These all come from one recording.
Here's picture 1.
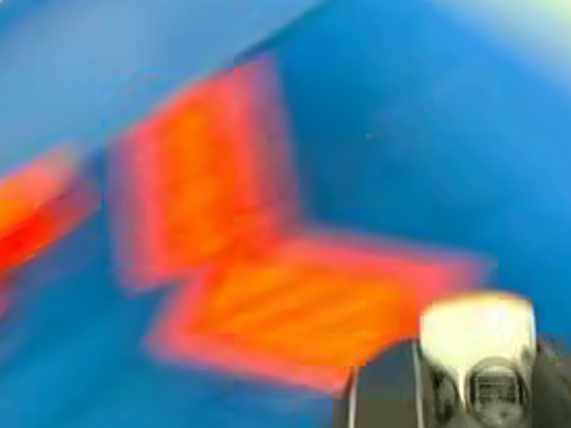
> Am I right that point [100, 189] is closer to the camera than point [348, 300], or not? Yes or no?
no
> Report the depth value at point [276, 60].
~0.262m
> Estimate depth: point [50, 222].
~0.255m
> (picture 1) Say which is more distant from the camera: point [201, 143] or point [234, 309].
point [201, 143]
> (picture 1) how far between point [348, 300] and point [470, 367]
~0.117m
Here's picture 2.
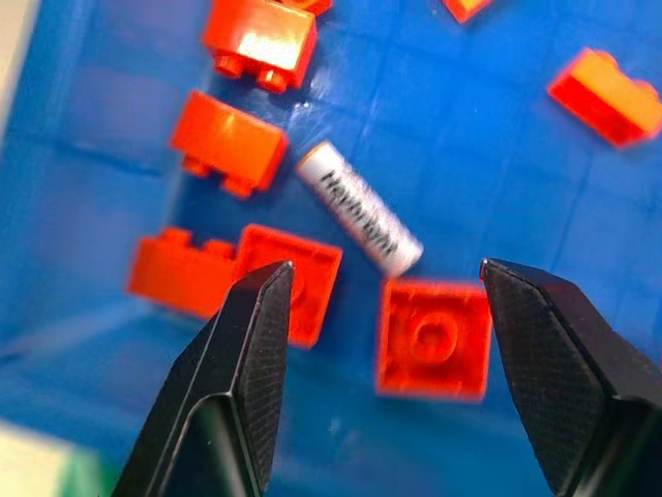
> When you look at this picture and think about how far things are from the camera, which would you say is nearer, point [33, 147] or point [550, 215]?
point [33, 147]
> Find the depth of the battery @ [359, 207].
~0.138m
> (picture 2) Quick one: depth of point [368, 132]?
~0.144m
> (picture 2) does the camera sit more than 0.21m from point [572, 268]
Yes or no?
no
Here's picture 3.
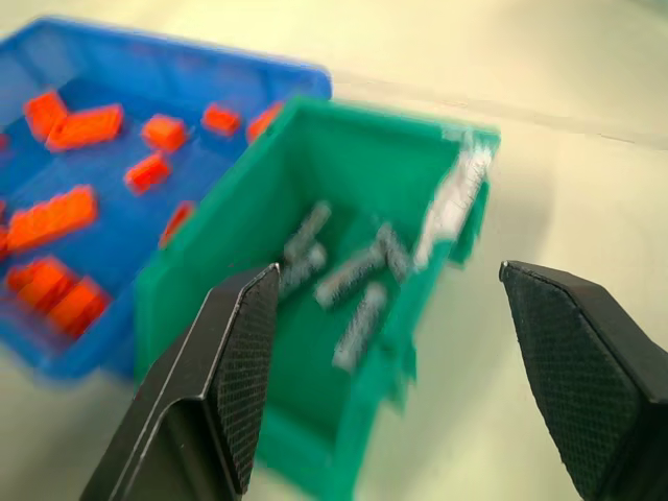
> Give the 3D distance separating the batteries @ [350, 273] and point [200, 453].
~0.177m
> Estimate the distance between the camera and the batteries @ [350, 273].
~0.235m
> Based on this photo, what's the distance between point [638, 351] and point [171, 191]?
~0.310m
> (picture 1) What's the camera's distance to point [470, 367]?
~0.084m
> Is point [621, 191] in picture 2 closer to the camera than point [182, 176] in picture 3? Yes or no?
yes
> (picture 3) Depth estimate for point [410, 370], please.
~0.161m
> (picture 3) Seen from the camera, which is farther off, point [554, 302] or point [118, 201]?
point [118, 201]
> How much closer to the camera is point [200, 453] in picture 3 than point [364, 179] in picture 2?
0.081m
